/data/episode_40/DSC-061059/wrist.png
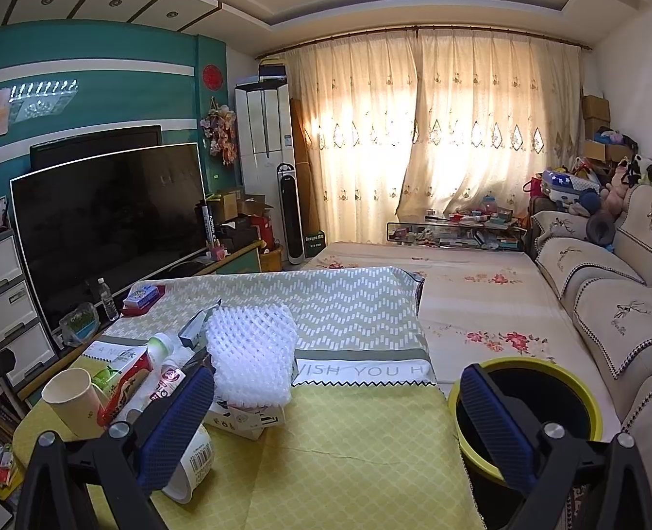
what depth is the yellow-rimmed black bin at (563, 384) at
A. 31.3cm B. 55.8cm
A. 31.3cm

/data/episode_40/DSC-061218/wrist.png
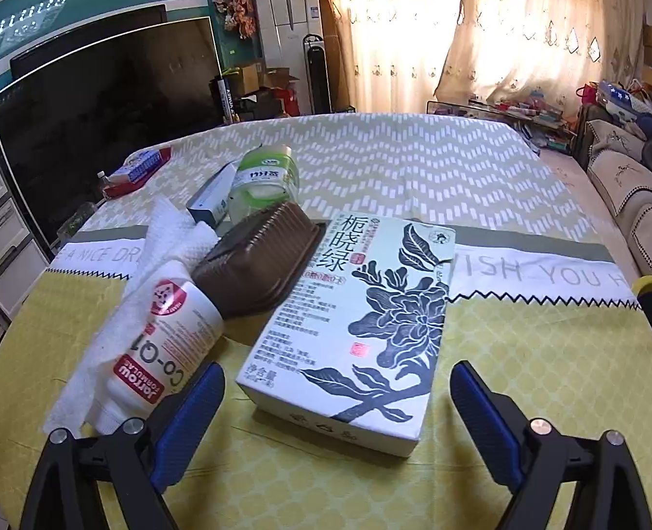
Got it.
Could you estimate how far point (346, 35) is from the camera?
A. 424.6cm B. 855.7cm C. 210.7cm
C. 210.7cm

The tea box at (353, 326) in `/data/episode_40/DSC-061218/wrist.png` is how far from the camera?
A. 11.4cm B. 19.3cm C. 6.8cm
A. 11.4cm

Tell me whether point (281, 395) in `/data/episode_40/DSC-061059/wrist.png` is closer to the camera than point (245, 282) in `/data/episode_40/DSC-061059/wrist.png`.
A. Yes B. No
A. Yes

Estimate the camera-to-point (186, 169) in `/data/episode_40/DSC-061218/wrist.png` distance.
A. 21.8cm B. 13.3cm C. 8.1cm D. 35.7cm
D. 35.7cm

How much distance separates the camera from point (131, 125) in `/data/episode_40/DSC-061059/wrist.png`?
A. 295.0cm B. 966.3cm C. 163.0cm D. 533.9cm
C. 163.0cm

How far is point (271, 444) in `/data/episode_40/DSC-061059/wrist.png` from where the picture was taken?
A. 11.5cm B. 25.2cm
B. 25.2cm

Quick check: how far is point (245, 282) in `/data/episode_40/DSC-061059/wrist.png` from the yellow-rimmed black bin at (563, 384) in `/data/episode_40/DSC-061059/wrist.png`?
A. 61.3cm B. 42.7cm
A. 61.3cm

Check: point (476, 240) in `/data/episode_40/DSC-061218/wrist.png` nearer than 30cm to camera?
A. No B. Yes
B. Yes

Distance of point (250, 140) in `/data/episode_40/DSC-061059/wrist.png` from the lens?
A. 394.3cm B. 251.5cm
B. 251.5cm

